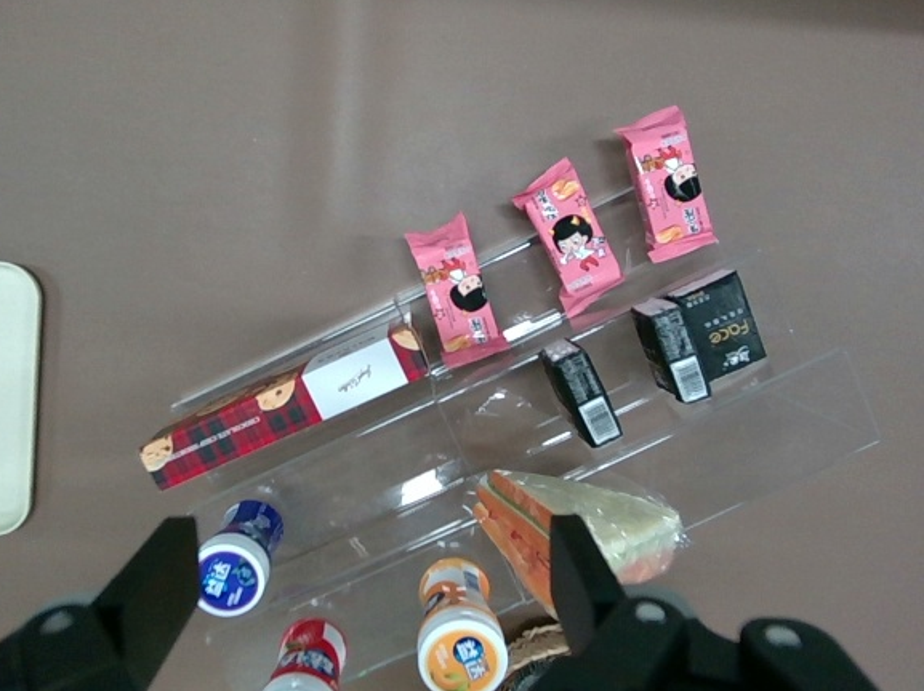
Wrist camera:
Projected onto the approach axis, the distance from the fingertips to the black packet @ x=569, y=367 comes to 294 millimeters.
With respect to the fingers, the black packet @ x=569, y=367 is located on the right.
